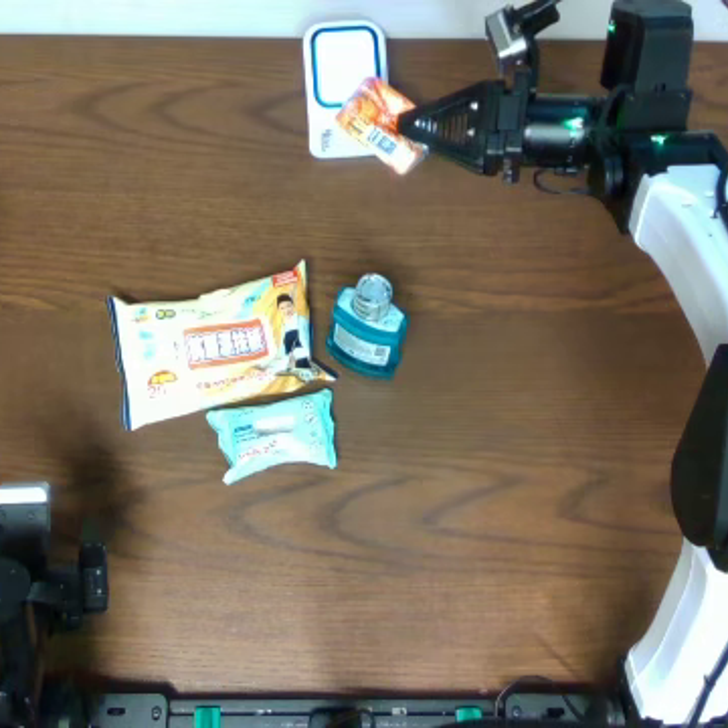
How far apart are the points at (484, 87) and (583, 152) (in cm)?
9.4
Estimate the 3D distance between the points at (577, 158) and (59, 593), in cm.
52.9
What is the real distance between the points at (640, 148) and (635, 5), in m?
0.12
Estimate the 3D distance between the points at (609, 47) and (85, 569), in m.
0.57
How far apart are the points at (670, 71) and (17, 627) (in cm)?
59.2
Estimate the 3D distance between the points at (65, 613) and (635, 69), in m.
0.60
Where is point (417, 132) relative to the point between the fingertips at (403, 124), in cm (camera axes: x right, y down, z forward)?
1.1, 0.9, -0.9
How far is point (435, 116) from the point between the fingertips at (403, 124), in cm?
2.8
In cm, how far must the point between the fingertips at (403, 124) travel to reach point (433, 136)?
3.0
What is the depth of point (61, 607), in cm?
72.6
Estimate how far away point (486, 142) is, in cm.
73.4
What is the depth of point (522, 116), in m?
0.70
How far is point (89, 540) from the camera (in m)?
0.74
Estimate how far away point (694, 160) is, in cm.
63.5
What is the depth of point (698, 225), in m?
0.59
